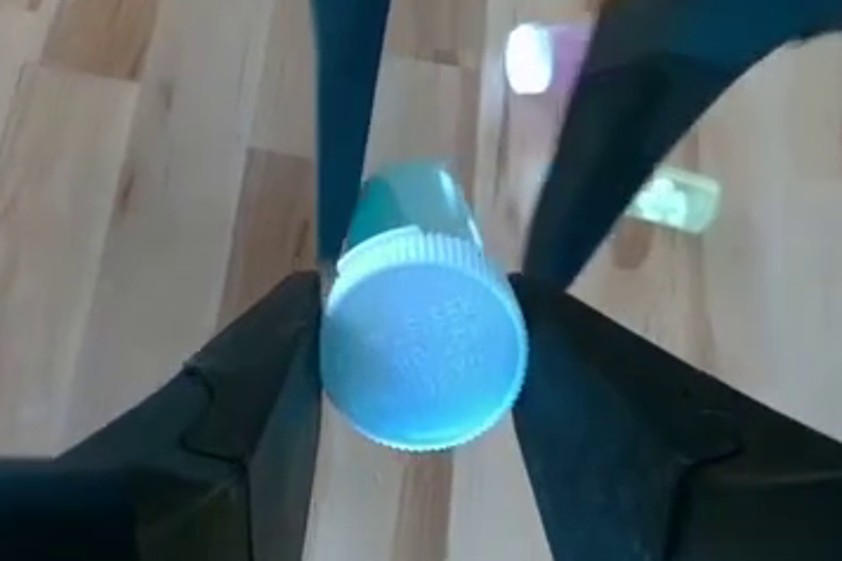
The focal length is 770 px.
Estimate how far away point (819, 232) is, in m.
0.31
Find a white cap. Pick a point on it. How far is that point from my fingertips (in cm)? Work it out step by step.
Where the fingertips would meet: at (427, 312), depth: about 11.0 cm
White cap: at (423, 328), depth: about 9.0 cm
Ahead = object depth - fingertip depth = 9.0 - 11.0 = -2.0 cm
Right of the fingertips: about -0.2 cm
Down from the fingertips: about -0.1 cm
Straight-line distance = sqrt(ahead^2 + right^2 + down^2) = sqrt((-2.0)^2 + (-0.2)^2 + (-0.1)^2) = 2.0 cm
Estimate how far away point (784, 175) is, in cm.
31.4
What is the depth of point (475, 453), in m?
0.26
